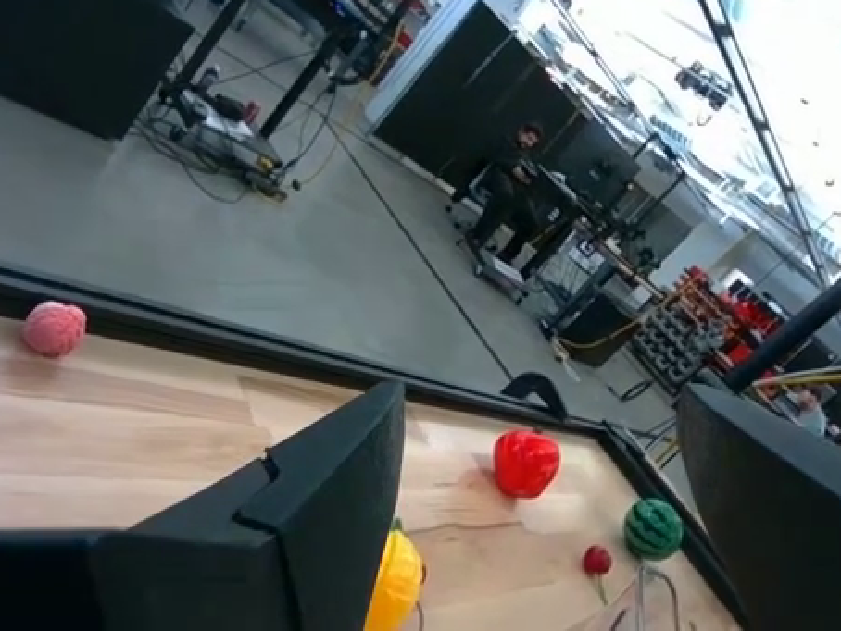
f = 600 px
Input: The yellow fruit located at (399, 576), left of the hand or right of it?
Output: Left, I think.
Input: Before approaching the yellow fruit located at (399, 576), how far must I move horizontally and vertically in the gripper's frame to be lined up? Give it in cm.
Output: Go 5.3 centimeters left and 16.5 centimeters down.
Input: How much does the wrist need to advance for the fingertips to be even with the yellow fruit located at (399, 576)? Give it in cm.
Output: Approx. 12.8 centimeters.
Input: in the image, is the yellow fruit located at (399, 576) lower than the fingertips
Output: Yes.
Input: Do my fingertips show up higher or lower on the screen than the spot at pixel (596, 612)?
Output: The fingertips are higher in the picture.
